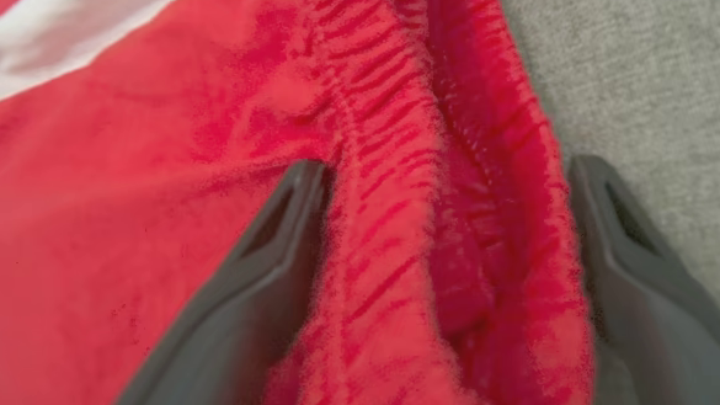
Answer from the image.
Check whether the distance from the camera to the spot at pixel (703, 120) is below 6.4 in. (Y/N)
Y.
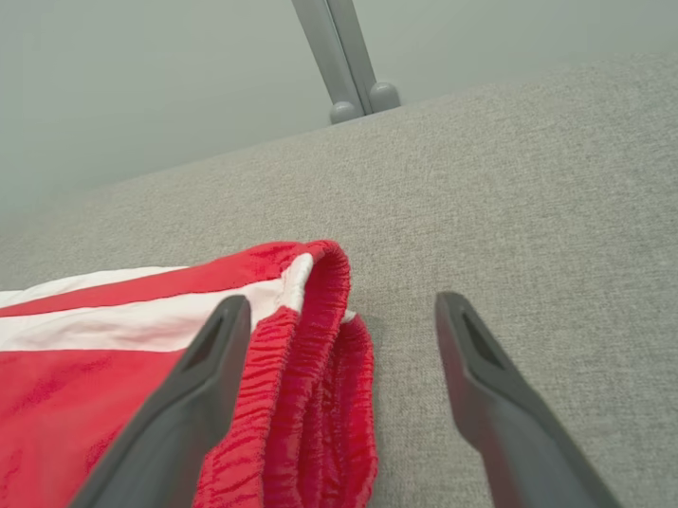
Check whether the distance from the camera to the grey cushion at pixel (620, 215) is below 10 in. (Y/N)
Y.
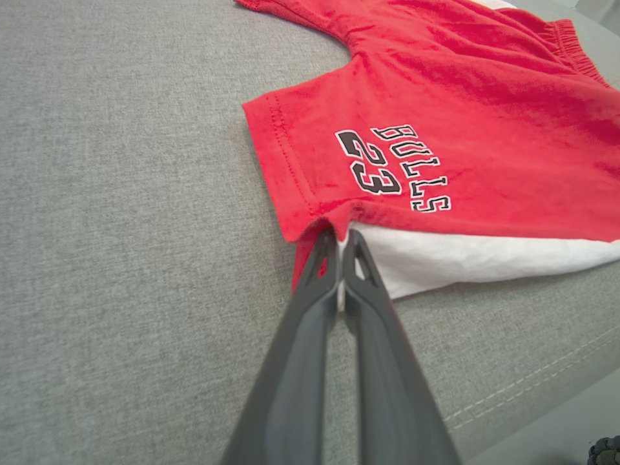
Check whether the distance from the camera to the spot at pixel (488, 427) is below 10 in. (Y/N)
Y.
